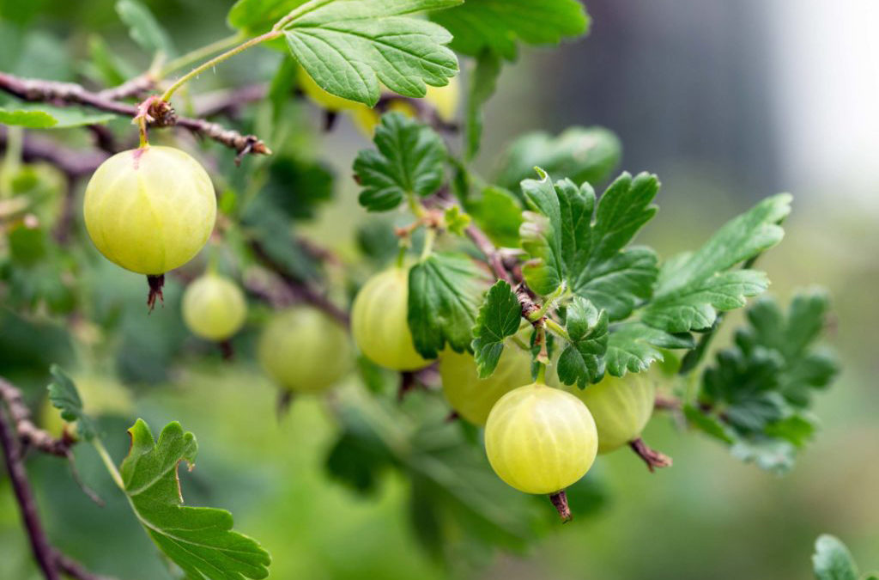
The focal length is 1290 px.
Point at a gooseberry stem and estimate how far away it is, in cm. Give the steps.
Position in the image: (218, 61)
Opposite edges: (161, 95), (279, 30)
Span in pixels = sqrt((279 - 161)**2 + (95 - 30)**2) = 135 px
Actual span ~ 2.0 cm
Distance from the camera = focal length * actual span / span in pixels = 1290 * 2.0 / 135 = 19.1 cm
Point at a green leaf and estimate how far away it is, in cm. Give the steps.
Position in the image: (711, 271)
Opposite edges: (653, 326), (791, 198)
Span in pixels = sqrt((791 - 653)**2 + (326 - 198)**2) = 188 px
Actual span ~ 3.0 cm
Distance from the camera = focal length * actual span / span in pixels = 1290 * 3.0 / 188 = 20.6 cm
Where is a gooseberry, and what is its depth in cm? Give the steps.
Position in the image: (149, 210)
Opposite edges: (86, 225), (213, 193)
Span in pixels = sqrt((213 - 86)**2 + (225 - 193)**2) = 131 px
Actual span ~ 1.8 cm
Distance from the camera = focal length * actual span / span in pixels = 1290 * 1.8 / 131 = 17.7 cm
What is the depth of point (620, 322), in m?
0.207
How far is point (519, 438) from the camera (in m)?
0.183
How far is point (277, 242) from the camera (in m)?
0.273
